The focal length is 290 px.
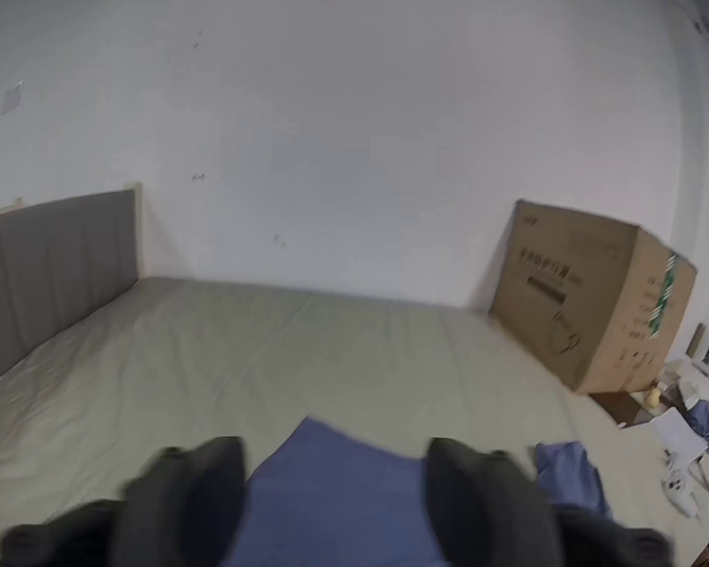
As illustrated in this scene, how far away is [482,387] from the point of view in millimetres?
644

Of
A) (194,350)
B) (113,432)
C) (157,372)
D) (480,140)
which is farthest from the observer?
(480,140)

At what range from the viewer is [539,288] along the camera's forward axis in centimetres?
92.9

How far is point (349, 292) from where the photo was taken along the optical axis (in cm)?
116.2

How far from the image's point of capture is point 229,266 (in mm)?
1080

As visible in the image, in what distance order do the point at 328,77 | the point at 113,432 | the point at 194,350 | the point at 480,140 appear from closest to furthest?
the point at 113,432, the point at 194,350, the point at 328,77, the point at 480,140

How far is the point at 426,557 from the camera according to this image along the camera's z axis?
0.247m

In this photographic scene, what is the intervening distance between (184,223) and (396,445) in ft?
3.465

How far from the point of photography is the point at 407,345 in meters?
0.800

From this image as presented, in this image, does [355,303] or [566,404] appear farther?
[355,303]

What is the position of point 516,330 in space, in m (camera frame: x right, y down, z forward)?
(0.628, 0.167, 1.028)

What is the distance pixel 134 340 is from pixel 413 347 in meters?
0.735

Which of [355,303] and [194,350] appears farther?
[355,303]

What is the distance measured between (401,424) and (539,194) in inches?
45.27

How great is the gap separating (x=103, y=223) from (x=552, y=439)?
1369 millimetres

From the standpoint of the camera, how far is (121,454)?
0.292m

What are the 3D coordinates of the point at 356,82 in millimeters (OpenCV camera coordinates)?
(17, -735, 920)

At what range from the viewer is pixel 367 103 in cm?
94.9

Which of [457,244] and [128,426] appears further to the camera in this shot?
[457,244]

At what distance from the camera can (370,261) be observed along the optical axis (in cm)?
113.2

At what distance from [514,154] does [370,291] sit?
836 millimetres

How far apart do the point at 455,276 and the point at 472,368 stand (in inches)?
21.02

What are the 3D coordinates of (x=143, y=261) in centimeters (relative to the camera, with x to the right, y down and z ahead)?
(-87.2, -11.1, 101.8)
